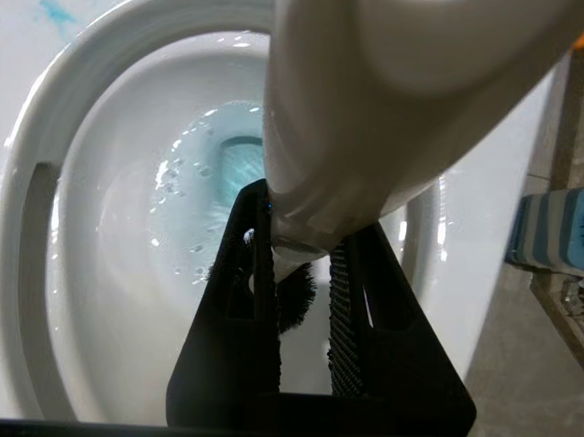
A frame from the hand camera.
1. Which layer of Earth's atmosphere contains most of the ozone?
The stratosphere
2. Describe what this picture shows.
A black gripper holds a white object over a white toilet bowl with bluish water in it, and dark bristles show below the jaws.
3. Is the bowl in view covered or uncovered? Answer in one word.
Uncovered
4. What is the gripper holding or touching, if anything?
It is holding a smooth white object that looks like the handle of a brush.
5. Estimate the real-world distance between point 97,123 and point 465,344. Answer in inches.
~12.7 inches
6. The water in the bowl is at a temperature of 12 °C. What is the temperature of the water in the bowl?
The water in the bowl is at 12 °C.
